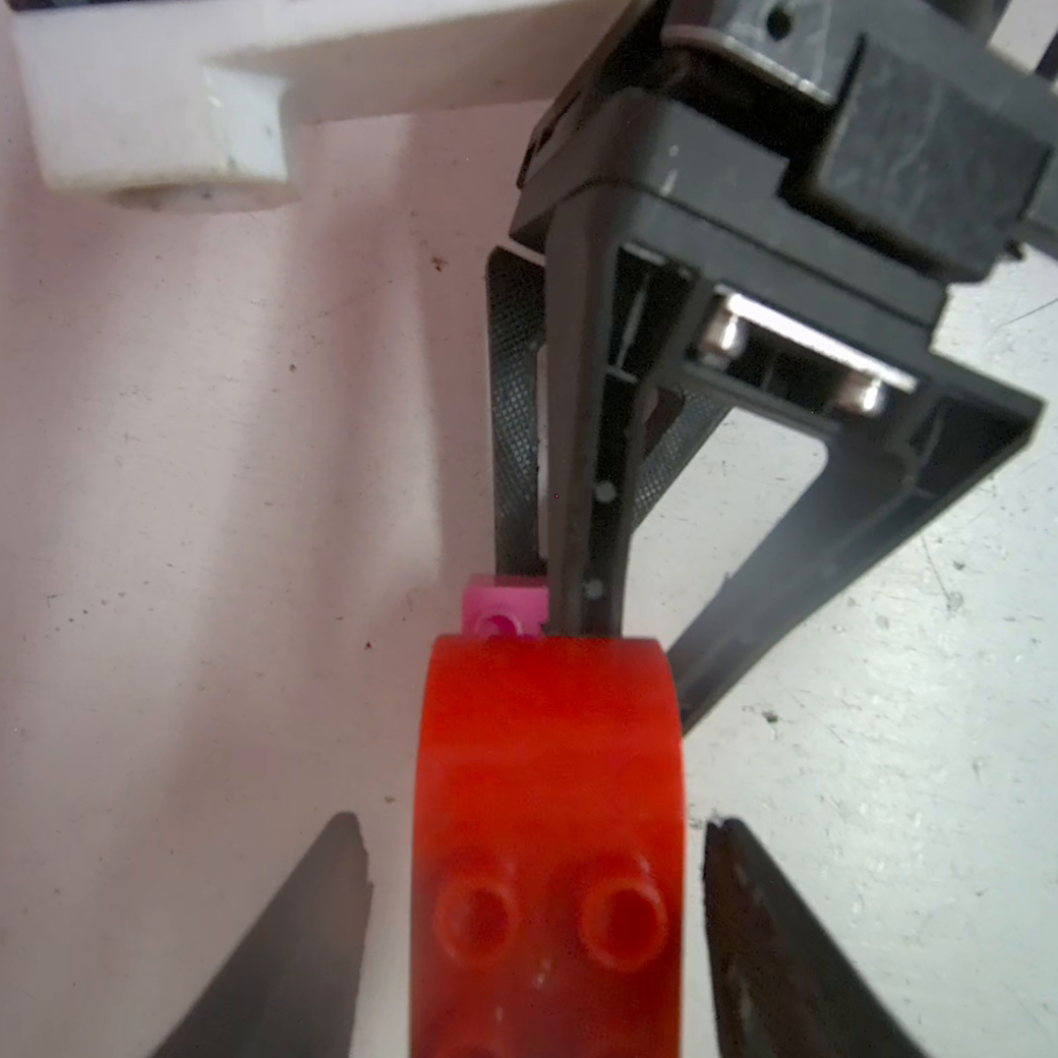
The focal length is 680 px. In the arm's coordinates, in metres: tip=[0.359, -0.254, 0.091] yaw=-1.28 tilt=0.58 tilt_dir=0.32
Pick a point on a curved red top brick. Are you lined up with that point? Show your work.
Curved red top brick: at (547, 821)
Spot straight below the gripper: (527, 857)
Error right in the image ~ 0.002 m
Error up in the image ~ 0.013 m
Image right, in the arm's axes = (cos(yaw), sin(yaw)) = (cos(-1.28), sin(-1.28)) = (0.287, -0.958)
Image up, in the arm's axes = (-sin(yaw), cos(yaw)) = (0.958, 0.287)
Move = error right * image right + error up * image up = 0.002 * (0.287, -0.958) + 0.013 * (0.958, 0.287) = (0.013, 0.002) m
Target = tip + move = (0.359, -0.254) + (0.013, 0.002) = (0.372, -0.252) m
Distance to move = sqrt(0.013**2 + 0.002**2) = 0.013 m
Lined up (within 0.02 m)? 0.013 < 0.02, so yes
